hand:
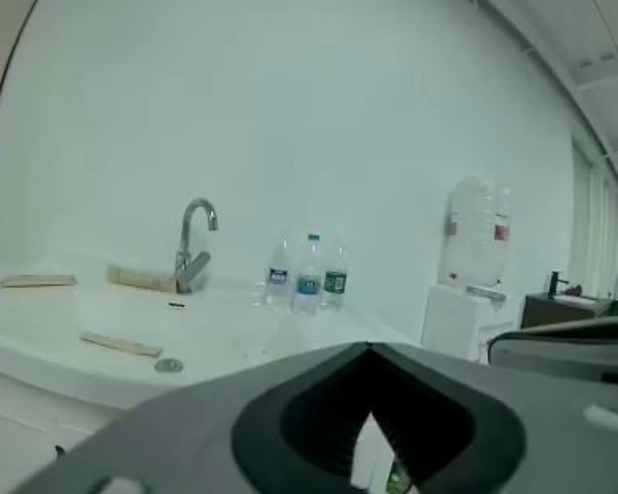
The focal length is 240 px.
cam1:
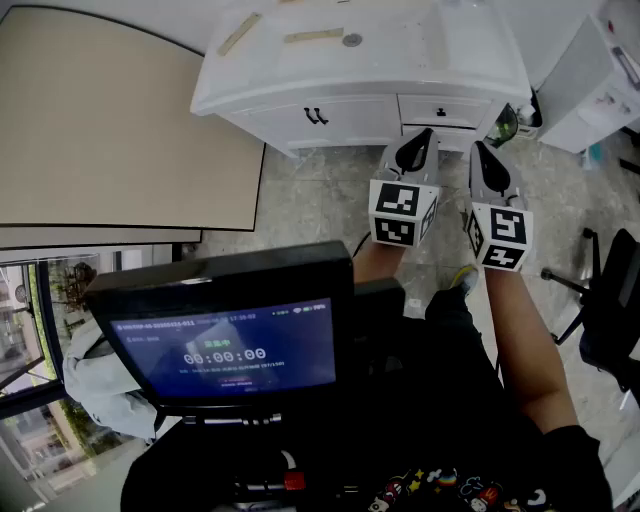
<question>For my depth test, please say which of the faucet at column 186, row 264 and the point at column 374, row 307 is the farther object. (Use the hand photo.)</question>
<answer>point at column 374, row 307</answer>
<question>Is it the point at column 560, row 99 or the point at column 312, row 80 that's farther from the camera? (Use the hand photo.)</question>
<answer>point at column 560, row 99</answer>
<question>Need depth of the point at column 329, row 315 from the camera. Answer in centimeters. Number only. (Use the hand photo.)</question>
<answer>69.7</answer>
